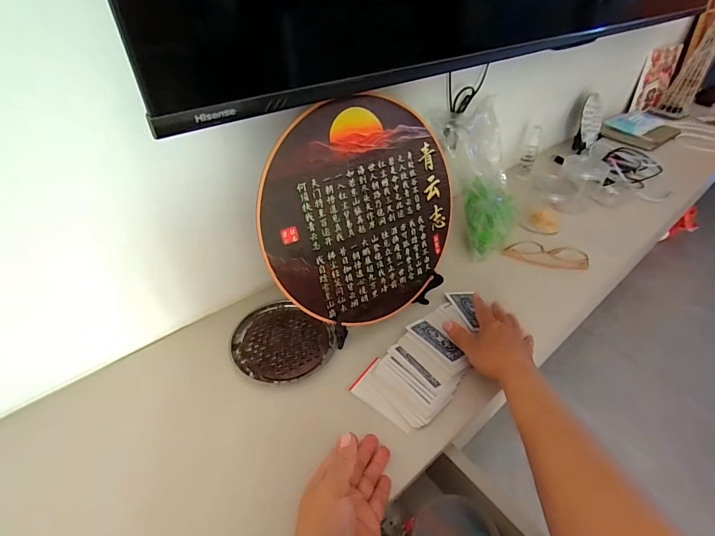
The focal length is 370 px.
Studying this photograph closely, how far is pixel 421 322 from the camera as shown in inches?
22.29

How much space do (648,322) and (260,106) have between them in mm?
1622

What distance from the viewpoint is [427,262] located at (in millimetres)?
564

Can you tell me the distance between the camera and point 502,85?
0.926 metres

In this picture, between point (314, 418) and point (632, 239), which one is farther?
point (632, 239)

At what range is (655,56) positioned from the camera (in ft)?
4.759

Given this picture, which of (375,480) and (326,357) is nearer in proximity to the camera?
(375,480)

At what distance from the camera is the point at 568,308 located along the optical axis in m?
1.031

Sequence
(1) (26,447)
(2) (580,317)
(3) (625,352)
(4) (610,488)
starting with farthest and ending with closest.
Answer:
1. (3) (625,352)
2. (2) (580,317)
3. (1) (26,447)
4. (4) (610,488)

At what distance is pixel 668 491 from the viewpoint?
35.17 inches

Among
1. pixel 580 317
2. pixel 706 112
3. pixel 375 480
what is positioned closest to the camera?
pixel 375 480

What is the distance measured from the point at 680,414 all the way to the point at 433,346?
3.471 ft

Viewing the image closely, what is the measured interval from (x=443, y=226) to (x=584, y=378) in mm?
1116

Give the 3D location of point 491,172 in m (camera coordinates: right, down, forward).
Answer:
(0.278, -0.197, 0.758)

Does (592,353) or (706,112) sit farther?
(706,112)

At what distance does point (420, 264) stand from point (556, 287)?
0.662 m

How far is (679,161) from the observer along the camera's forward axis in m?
1.182

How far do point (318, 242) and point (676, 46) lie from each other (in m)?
1.931

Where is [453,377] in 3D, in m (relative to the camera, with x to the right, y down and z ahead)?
(0.129, 0.147, 0.491)

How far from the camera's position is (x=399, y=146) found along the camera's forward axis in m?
0.488

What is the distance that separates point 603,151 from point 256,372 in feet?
4.205

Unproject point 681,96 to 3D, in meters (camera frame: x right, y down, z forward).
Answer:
(1.410, -0.745, 1.593)

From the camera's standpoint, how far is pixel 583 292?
3.333 ft
